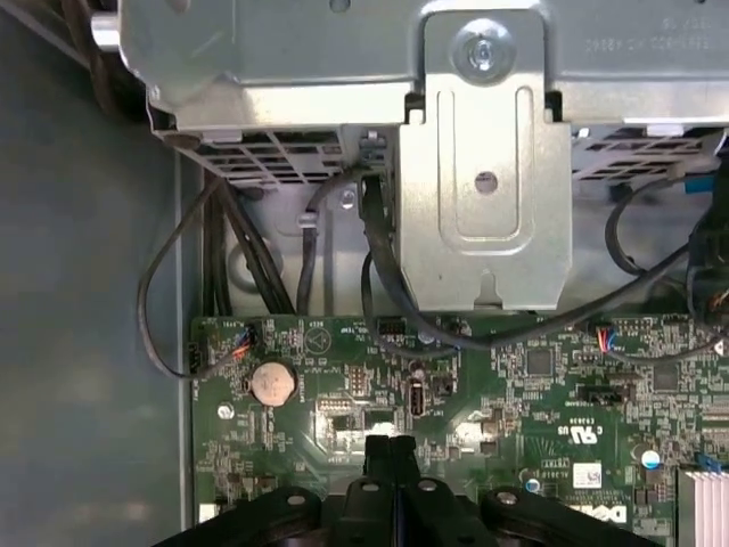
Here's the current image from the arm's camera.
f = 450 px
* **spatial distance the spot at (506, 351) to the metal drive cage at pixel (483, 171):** 11 centimetres
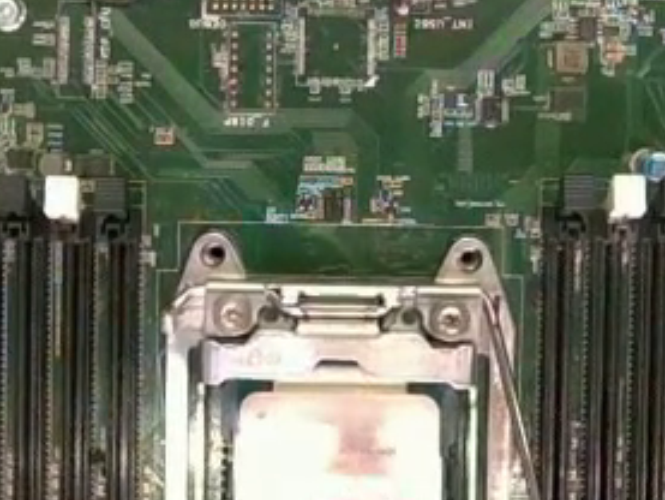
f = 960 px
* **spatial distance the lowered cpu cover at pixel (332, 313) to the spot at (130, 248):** 5 centimetres
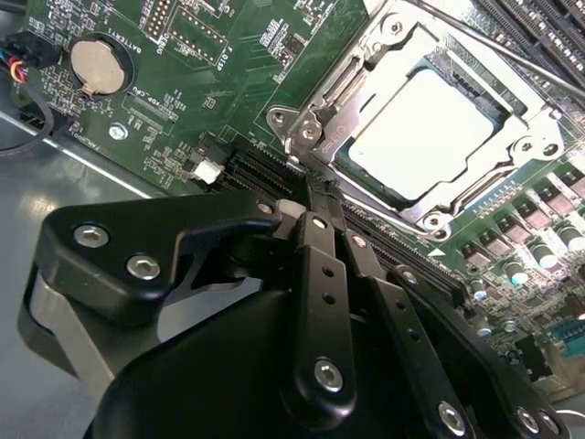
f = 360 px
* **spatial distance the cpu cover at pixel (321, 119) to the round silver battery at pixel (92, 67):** 9 centimetres
